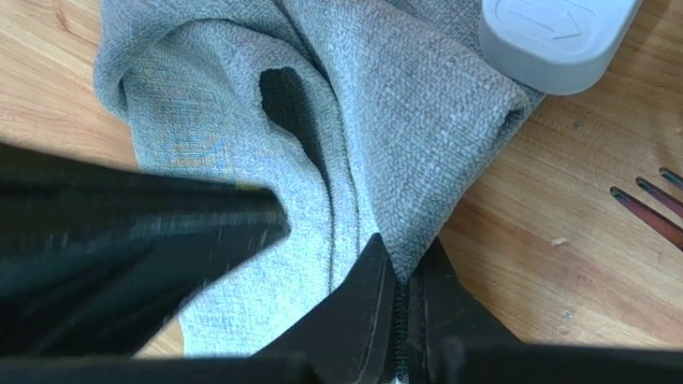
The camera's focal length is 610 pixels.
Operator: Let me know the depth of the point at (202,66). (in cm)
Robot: 17 centimeters.
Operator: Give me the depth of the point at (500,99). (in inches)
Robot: 4 inches.
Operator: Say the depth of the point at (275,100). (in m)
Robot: 0.17 meters.
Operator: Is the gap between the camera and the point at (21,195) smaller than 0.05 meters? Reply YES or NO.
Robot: NO.
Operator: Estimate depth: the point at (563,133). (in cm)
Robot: 15 centimeters.
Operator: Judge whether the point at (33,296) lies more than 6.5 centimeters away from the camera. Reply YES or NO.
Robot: YES.
